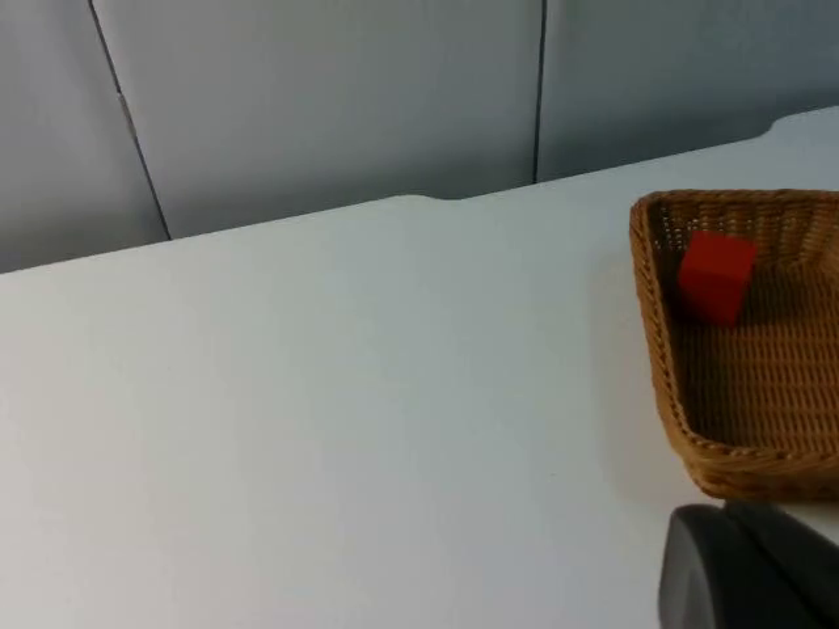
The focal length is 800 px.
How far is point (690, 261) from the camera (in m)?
0.627
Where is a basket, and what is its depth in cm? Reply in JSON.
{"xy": [650, 300], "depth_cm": 59.2}
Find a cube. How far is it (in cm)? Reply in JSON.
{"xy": [716, 277], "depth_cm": 61.6}
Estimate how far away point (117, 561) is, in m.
0.528
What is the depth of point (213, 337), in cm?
68.2
